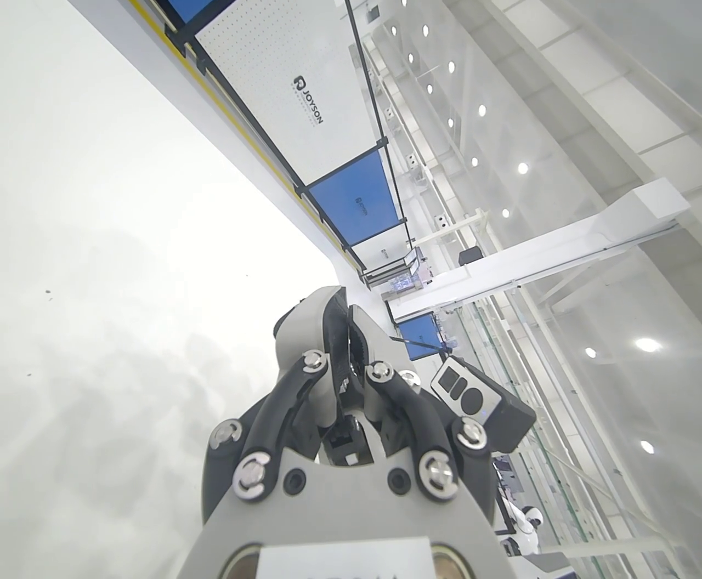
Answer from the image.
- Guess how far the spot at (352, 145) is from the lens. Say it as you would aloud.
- two hundred twenty-seven centimetres
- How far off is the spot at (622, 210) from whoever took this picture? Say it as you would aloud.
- two hundred sixty-nine centimetres
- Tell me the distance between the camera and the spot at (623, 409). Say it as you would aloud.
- three hundred eighty centimetres
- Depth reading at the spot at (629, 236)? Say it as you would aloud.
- two hundred seventy-two centimetres
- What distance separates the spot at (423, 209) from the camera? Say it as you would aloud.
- five hundred sixty-one centimetres
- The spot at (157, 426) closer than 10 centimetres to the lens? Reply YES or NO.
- NO
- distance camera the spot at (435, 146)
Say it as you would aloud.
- five hundred seventy-seven centimetres
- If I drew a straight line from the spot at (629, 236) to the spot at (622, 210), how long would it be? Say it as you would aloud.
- thirty centimetres
